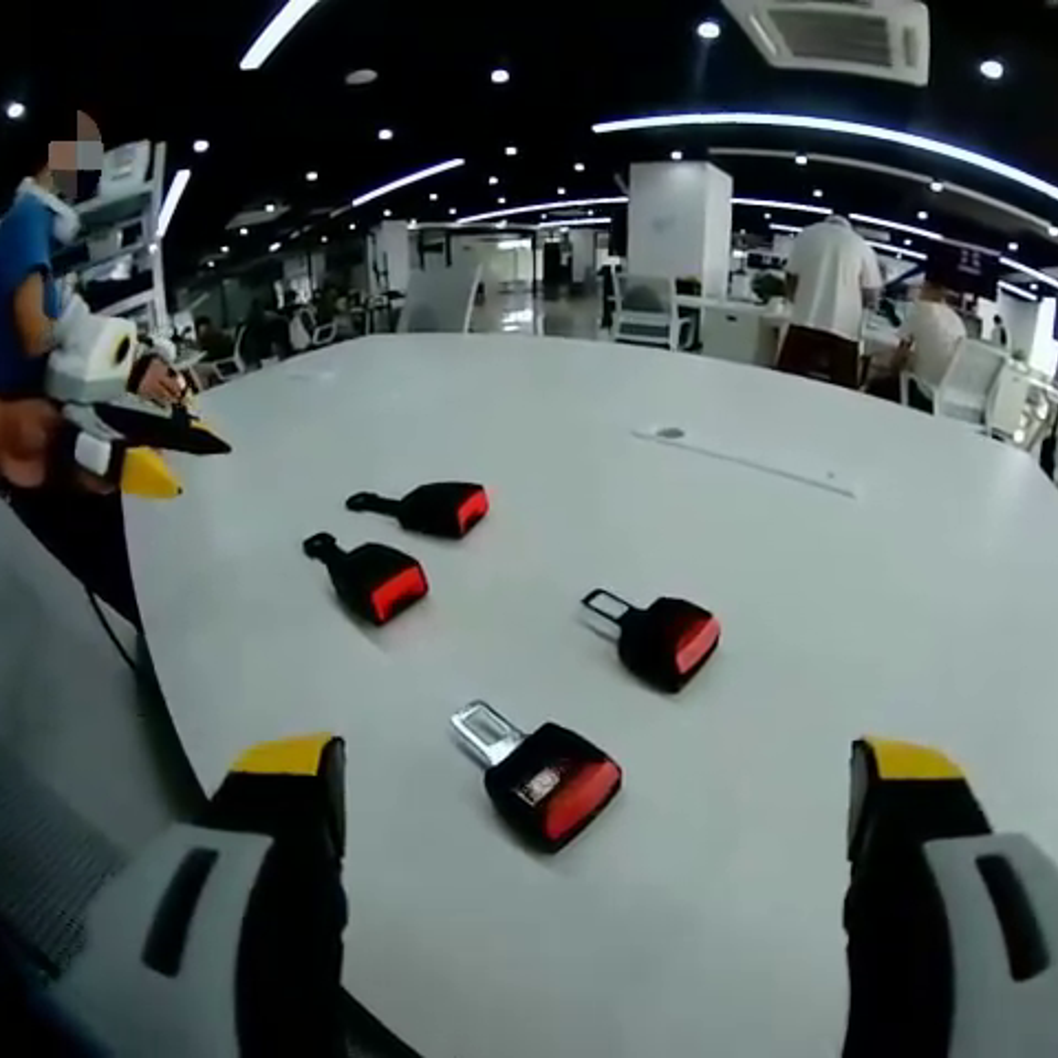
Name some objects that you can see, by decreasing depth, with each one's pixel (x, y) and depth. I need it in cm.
- white chair: [305, 331], 429.4 cm
- white chair: [646, 314], 285.2 cm
- white chair: [439, 298], 158.7 cm
- black seat belt buckle: [446, 510], 37.5 cm
- black seat belt buckle: [375, 583], 29.0 cm
- black seat belt buckle: [666, 642], 25.0 cm
- black seat belt buckle: [547, 783], 17.7 cm

